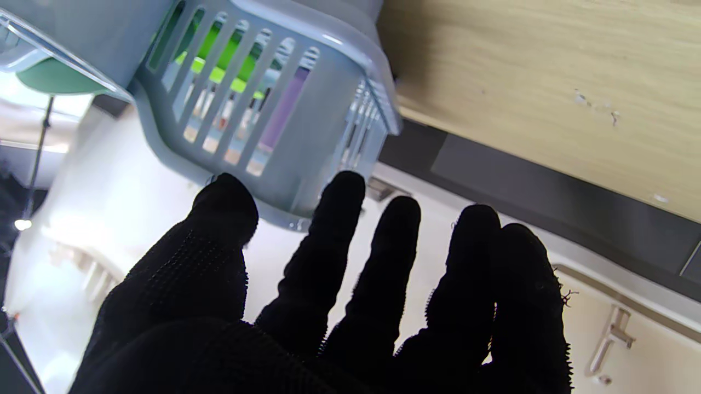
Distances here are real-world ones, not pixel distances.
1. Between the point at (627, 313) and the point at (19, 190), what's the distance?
499.4 cm
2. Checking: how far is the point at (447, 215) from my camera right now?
55.7 cm
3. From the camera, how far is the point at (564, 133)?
32.5 cm
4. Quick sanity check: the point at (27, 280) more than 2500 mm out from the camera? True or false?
False
